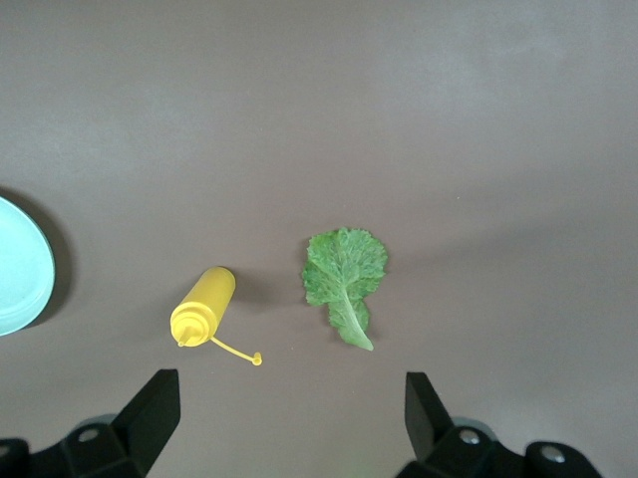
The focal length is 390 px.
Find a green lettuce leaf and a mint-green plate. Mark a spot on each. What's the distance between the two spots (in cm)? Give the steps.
Green lettuce leaf: pixel (344, 271), depth ≈ 51.8 cm
Mint-green plate: pixel (27, 268), depth ≈ 49.8 cm
Difference in the image plane ≈ 41.4 cm
Depth difference = 51.8 - 49.8 = 2.0 cm
Distance = √(difference in the image plane² + depth difference²) = √(41.4² + 2.0²) = 41.4 cm
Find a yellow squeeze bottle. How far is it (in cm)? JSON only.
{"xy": [195, 319], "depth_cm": 38.1}
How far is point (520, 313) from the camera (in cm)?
57.2
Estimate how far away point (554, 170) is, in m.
0.53
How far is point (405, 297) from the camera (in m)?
0.55
